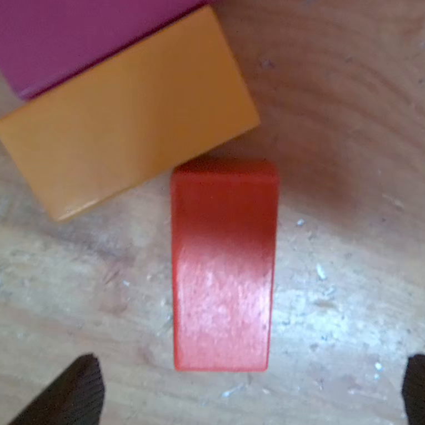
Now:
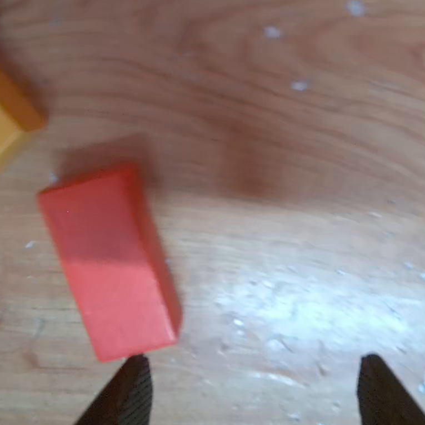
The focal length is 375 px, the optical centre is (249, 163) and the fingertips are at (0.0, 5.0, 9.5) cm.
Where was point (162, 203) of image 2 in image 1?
[350, 229]
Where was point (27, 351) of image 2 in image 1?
[143, 346]
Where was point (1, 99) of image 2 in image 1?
[241, 78]
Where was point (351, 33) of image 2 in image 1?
out of view
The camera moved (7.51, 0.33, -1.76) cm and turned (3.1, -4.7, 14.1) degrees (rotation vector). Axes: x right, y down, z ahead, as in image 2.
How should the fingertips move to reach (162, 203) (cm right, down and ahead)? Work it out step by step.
In image 1: (350, 229)
Lens distortion: small
Corrected for the turn = (350, 229) rotated by (-3.1, 4.7, -14.1) degrees = (401, 220)
Parallax in x = 401 - 162 = 239 px
Pixels from centre = 401 - 249 = 152 px
Depth = (focal length * move right - pixels from centre * move ahead) / parallax = (375 * 7.51 - 152 * (-1.76)) / 239 = (2816.25 - (-267.52)) / 239 = 3083.77 / 239 = 12.9 cm
Right of the camera = (x - centre x) * depth / focal length = (162 - 249) * 12.9 / 375 = -3.0 cm
Down from the camera = (y - centre y) * depth / focal length = (203 - 163) * 12.9 / 375 = 1.4 cm
From the fingertips = (right, down, depth) - fingertips = (-3.0, 1.4, 12.9) - (0.0, 5.0, 9.5) = (-3.0, -3.6, 3.4) cm
Between the fingers? no
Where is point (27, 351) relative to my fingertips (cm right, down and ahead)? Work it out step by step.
In image 1: (143, 346)
Lens distortion: small
Corrected for the turn = (143, 346) rotated by (-3.1, 4.7, -14.1) degrees = (223, 386)
Parallax in x = 223 - 27 = 196 px
Pixels from centre = 223 - 249 = -26 px
Depth = (focal length * move right - pixels from centre * move ahead) / parallax = (375 * 7.51 - (-26) * (-1.76)) / 196 = (2816.25 - 45.76) / 196 = 2770.49 / 196 = 14.1 cm
Right of the camera: about -8.4 cm
Down from the camera: about 6.7 cm
From the fingertips = (right, down, depth) - fingertips = (-8.4, 6.7, 14.1) - (0.0, 5.0, 9.5) = (-8.4, 1.7, 4.6) cm
Between the fingers? no
